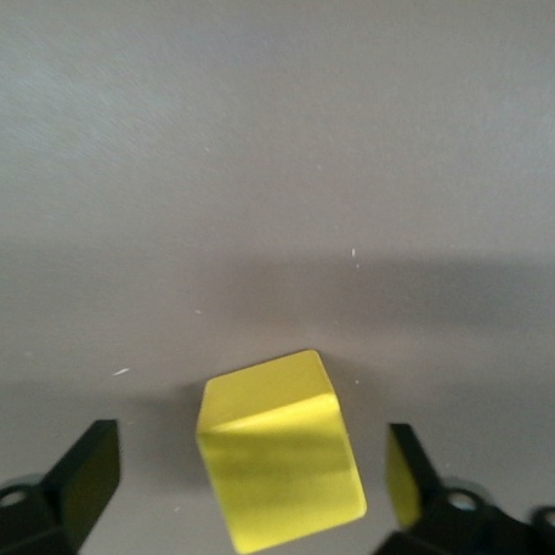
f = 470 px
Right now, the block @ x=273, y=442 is 9 mm from the gripper tips.
